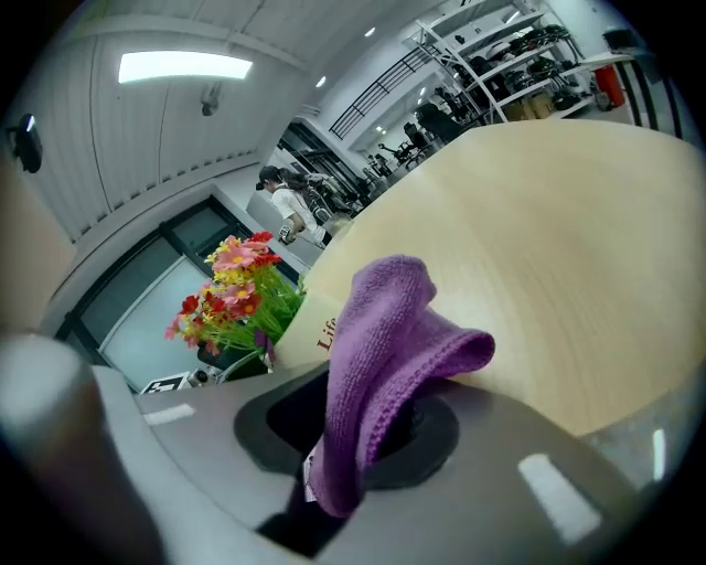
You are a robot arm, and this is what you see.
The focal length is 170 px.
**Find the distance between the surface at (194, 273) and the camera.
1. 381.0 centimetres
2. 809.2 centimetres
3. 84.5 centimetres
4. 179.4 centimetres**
4. 179.4 centimetres

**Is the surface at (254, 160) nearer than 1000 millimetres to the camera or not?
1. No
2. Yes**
1. No

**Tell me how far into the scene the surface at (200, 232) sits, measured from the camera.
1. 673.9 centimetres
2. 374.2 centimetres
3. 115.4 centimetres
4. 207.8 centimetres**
4. 207.8 centimetres

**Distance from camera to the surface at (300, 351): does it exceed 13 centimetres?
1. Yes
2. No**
1. Yes

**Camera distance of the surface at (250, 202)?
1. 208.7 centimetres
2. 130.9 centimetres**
1. 208.7 centimetres

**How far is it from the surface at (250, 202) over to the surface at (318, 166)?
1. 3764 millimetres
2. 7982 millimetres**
1. 3764 millimetres

